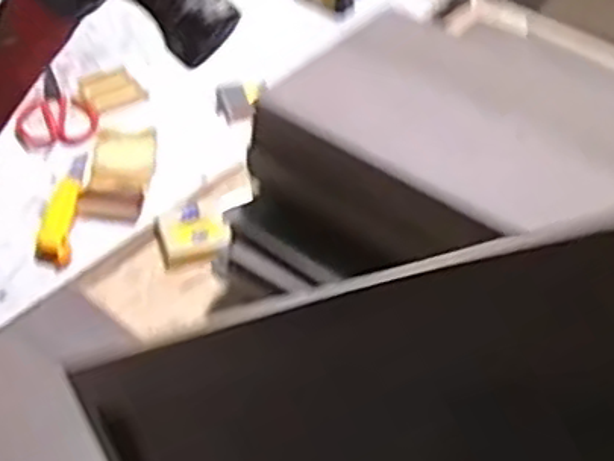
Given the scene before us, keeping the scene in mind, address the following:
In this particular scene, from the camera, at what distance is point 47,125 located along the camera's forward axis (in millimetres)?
1034

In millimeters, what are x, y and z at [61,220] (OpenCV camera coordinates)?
(-262, -11, 915)

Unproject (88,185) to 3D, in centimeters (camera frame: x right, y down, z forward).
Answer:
(-24.3, -5.0, 95.7)

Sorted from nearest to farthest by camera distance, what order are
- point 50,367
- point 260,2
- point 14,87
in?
point 14,87 → point 50,367 → point 260,2

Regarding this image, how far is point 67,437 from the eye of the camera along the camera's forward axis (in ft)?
2.393

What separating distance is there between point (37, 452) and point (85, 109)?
478 millimetres

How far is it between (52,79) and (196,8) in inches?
36.12

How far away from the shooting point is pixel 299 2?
1.294m

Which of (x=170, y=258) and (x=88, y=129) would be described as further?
(x=88, y=129)

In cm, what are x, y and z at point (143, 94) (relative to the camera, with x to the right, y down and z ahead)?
(-20.7, -17.2, 108.6)

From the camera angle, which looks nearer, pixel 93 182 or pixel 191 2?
pixel 191 2

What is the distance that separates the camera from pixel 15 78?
0.277 meters

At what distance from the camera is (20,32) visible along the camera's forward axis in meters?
0.267

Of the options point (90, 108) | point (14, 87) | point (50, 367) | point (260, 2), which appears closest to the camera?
point (14, 87)

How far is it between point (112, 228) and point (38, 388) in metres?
0.228

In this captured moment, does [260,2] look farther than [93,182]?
Yes

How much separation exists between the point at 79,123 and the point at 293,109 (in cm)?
38.4

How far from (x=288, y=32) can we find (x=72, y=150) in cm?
37.4

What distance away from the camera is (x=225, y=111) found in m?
1.094

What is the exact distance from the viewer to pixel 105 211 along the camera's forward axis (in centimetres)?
94.2

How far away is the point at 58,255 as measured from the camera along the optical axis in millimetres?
884

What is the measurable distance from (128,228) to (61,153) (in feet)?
0.470

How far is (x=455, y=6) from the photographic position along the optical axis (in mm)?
1308
